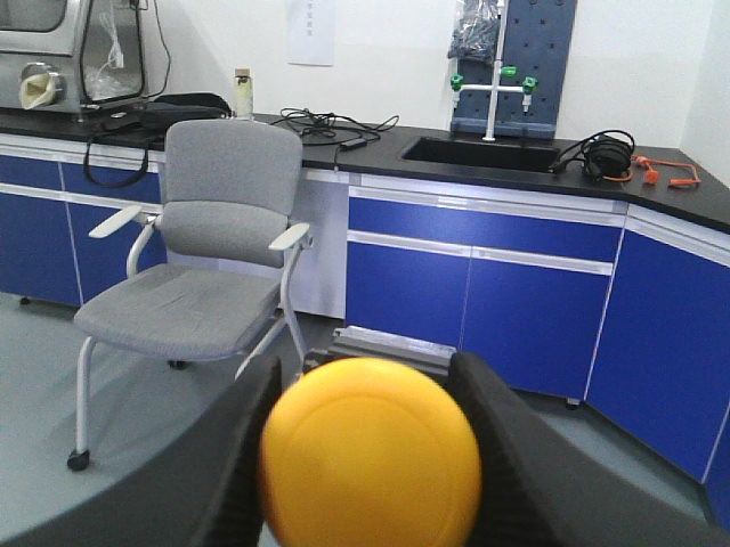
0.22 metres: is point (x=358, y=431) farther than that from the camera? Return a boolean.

False

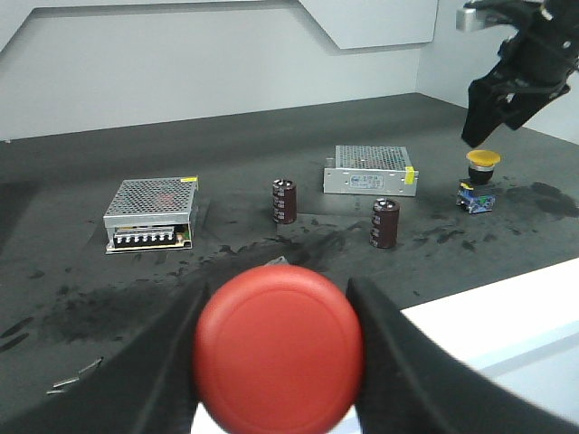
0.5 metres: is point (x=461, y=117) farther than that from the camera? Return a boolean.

True

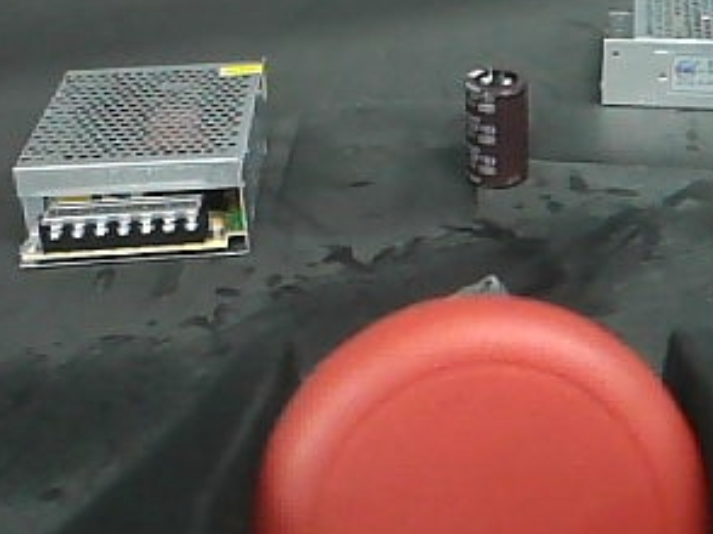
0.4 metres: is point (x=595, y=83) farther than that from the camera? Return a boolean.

True

